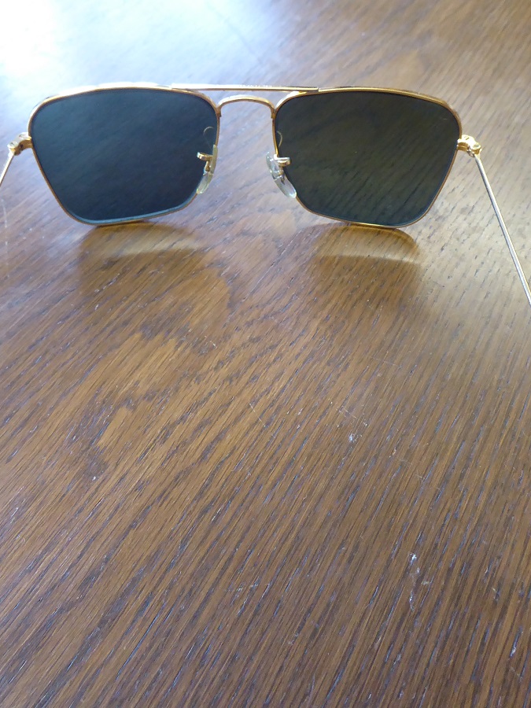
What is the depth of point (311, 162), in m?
0.20
